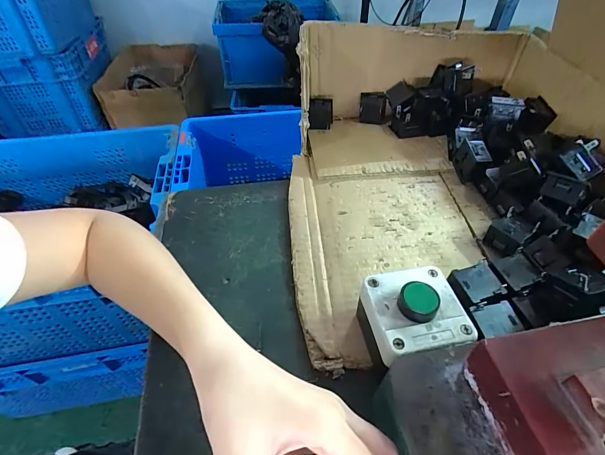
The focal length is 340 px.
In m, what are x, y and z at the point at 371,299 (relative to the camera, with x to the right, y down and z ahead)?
(0.053, 0.054, 0.257)

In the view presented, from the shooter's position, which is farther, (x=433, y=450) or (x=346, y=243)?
(x=346, y=243)

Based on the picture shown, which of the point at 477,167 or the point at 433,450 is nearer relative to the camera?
the point at 433,450

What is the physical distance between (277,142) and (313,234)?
0.55 m

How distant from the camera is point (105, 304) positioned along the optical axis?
0.63m

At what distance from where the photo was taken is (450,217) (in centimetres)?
37.7

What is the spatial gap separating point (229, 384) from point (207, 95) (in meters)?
1.58

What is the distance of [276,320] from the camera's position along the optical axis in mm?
306

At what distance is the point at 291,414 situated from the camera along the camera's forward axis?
0.18m

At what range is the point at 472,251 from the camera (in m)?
0.35

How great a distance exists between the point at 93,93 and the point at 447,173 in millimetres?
1446

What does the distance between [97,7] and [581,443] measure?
7.313ft

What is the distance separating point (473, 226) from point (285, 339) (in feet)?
0.79

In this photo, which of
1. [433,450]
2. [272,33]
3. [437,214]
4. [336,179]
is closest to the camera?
[433,450]

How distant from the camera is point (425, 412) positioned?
0.641 ft

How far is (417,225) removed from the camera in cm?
37.1

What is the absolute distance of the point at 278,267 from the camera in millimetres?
344

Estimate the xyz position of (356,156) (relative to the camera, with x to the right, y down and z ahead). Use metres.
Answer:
(0.076, -0.100, 0.463)

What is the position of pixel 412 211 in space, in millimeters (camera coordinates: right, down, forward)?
(128, -19, 382)

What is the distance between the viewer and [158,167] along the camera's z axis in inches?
27.19

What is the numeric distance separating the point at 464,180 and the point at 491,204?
0.05m

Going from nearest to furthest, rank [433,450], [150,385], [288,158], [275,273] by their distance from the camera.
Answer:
[433,450] < [150,385] < [275,273] < [288,158]
